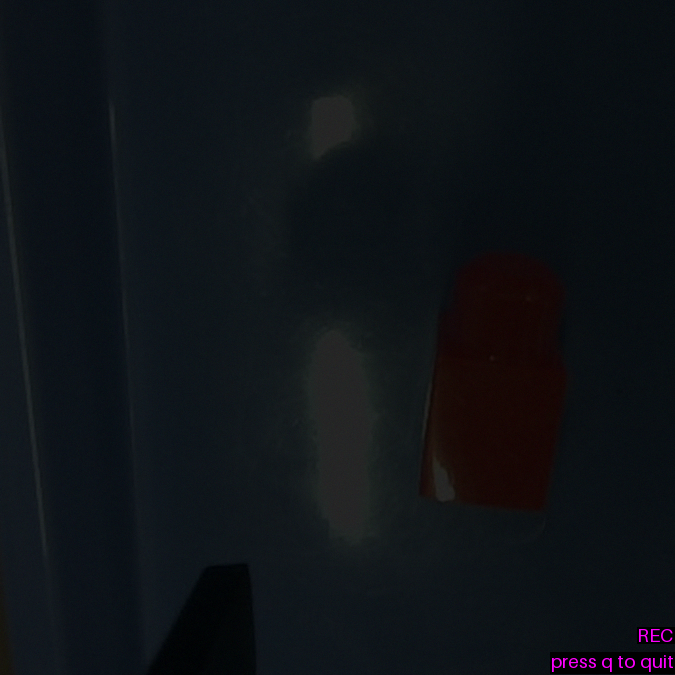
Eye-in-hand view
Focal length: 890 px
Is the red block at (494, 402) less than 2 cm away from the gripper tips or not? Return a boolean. false
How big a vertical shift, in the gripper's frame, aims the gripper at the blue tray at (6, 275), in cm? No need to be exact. up 5 cm
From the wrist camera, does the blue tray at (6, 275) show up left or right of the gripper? left
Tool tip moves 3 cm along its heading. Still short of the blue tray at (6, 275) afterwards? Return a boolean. true
